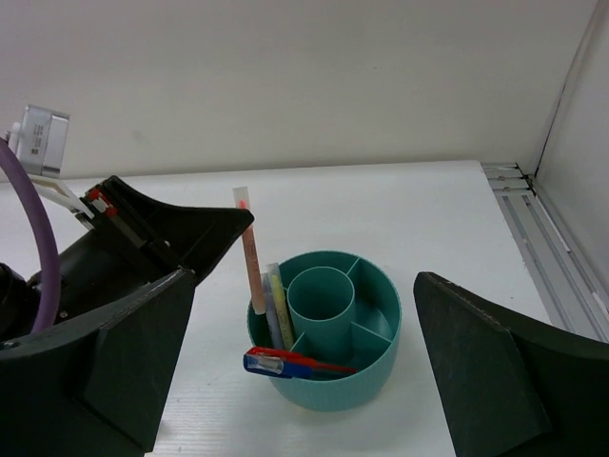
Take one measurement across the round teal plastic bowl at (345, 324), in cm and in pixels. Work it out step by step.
True size ≈ 15.6 cm
Edges: (328, 410), (344, 253)
Size in the image = sqrt((344 - 328)^2 + (410 - 253)^2) = 158 px
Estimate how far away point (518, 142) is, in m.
0.635
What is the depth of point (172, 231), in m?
0.280
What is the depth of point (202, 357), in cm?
44.0
